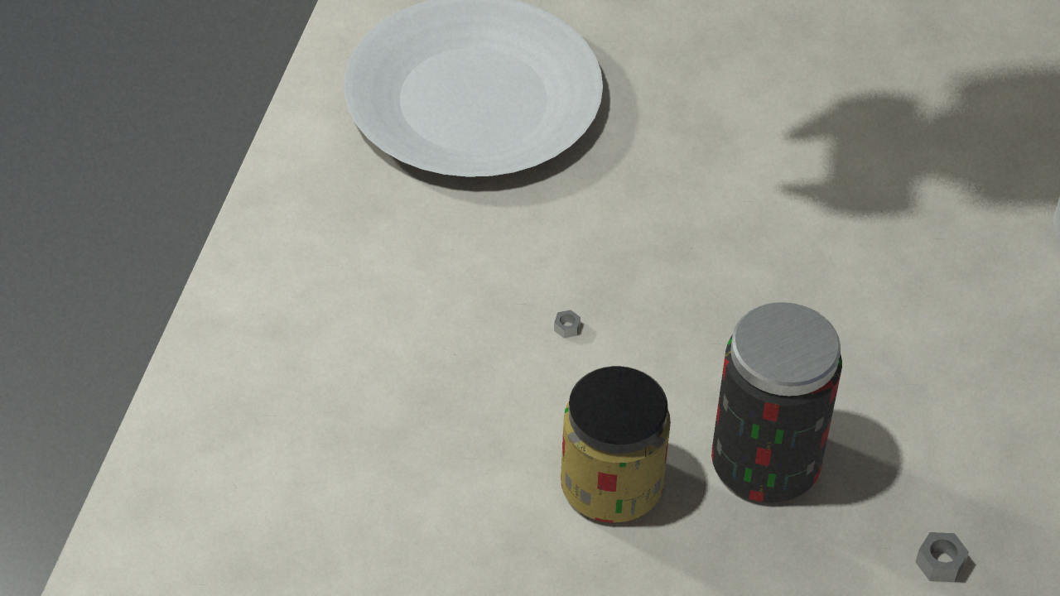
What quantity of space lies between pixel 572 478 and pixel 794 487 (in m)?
0.169

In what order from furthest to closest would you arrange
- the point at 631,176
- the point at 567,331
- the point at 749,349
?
the point at 631,176 → the point at 567,331 → the point at 749,349

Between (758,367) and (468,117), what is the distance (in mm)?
465

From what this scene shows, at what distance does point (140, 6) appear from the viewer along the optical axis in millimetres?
2895

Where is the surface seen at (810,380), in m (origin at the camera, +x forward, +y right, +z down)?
(1.562, 0.199, 0.058)

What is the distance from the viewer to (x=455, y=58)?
1971mm

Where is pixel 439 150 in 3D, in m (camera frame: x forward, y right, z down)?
(1.894, -0.078, -0.127)

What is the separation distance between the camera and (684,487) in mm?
1678

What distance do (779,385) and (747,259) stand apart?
0.933 ft

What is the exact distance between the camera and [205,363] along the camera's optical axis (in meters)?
1.746

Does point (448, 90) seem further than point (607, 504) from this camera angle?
Yes

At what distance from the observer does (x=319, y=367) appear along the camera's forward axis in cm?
174.7

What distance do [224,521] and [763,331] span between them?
0.428 meters

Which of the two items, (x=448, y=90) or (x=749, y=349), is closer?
(x=749, y=349)

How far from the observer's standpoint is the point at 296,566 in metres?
1.625

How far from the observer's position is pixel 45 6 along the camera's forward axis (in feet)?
9.486

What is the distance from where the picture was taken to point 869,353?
176.7 cm
